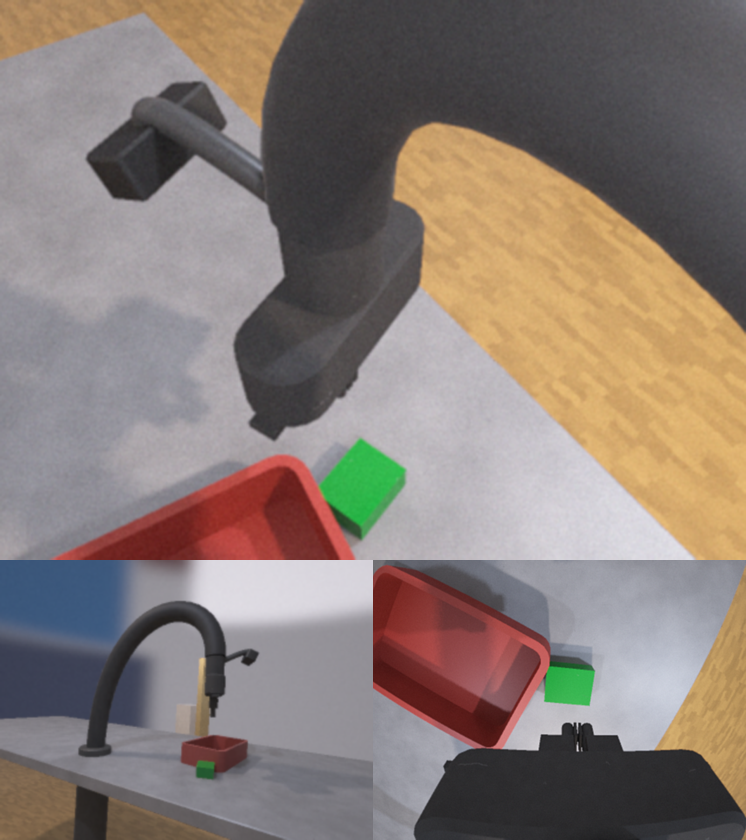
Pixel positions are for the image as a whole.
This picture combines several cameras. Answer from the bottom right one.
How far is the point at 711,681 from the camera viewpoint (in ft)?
3.925

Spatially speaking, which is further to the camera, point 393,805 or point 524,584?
point 393,805

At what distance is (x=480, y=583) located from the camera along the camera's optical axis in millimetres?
241

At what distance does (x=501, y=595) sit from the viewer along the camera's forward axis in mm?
248

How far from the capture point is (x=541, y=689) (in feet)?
0.948

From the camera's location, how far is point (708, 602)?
0.249 m

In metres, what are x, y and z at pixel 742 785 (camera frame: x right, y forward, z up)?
(1.465, 1.526, -0.697)

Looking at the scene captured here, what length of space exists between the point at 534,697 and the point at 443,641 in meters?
0.127

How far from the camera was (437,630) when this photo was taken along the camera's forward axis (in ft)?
0.842

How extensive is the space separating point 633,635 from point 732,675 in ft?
4.259

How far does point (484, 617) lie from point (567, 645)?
0.101 m

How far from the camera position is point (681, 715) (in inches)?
50.03

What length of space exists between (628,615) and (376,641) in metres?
0.308

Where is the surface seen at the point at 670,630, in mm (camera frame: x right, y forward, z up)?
(130, 263, 82)

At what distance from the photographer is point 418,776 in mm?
339
